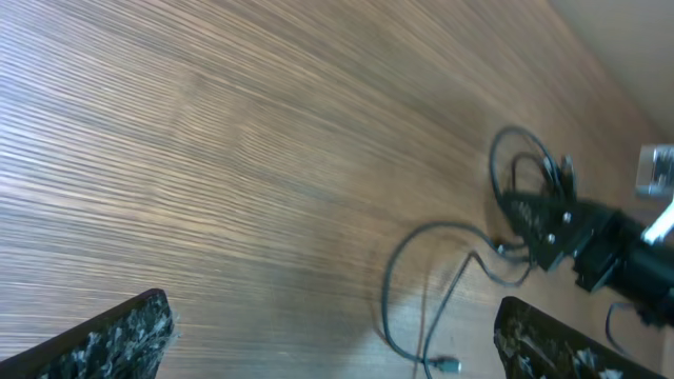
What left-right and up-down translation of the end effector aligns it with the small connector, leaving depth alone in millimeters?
Right 107 mm and down 224 mm.
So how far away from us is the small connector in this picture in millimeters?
329 mm.
